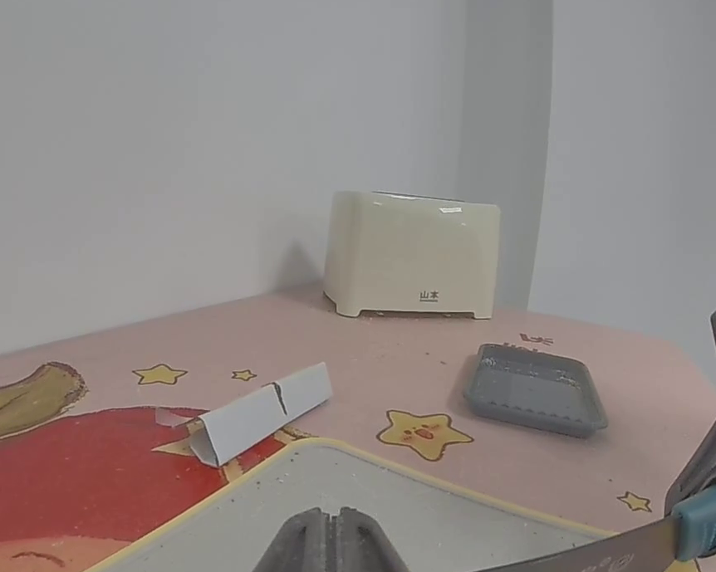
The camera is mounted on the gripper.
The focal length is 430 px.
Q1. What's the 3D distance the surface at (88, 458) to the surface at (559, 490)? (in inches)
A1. Approx. 10.2 inches

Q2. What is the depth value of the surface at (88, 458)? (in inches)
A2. Approx. 7.7 inches

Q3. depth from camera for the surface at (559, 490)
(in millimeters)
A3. Approx. 218 millimeters

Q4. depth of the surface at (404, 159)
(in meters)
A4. Approx. 1.009 meters

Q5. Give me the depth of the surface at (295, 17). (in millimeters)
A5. Approx. 591 millimeters

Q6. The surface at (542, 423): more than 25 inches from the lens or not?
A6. No

